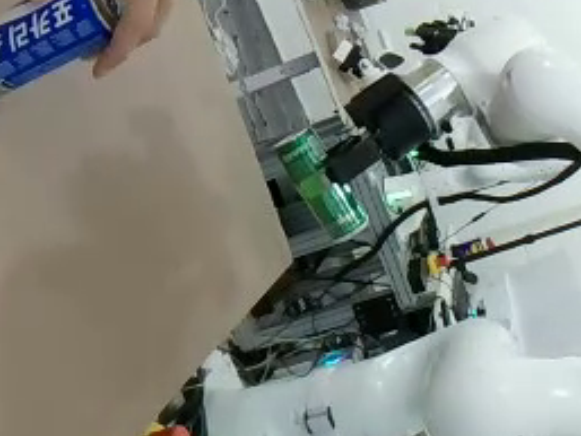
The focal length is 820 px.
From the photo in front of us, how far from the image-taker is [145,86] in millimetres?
842

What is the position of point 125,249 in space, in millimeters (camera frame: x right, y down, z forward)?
(-142, 26, 699)

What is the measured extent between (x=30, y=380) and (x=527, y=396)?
528 millimetres

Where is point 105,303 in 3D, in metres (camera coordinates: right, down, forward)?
(-0.148, 0.067, 0.640)

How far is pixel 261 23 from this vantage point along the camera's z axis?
4.405 metres

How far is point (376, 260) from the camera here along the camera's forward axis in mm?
2808

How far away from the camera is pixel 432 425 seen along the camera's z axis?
86.2 centimetres

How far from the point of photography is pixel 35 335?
1.780ft

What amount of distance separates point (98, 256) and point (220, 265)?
9.24 inches

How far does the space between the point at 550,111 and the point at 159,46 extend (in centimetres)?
43.5

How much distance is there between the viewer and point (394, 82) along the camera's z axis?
3.068ft

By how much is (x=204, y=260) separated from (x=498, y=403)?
13.38 inches

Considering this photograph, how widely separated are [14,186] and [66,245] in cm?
6.7

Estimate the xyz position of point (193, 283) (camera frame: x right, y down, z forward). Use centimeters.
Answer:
(-9.5, 6.3, 79.7)

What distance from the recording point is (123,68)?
31.70 inches

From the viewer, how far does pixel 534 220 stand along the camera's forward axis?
407.5 centimetres

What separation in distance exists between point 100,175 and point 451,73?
43.7 centimetres

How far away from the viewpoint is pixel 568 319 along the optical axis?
2818 millimetres
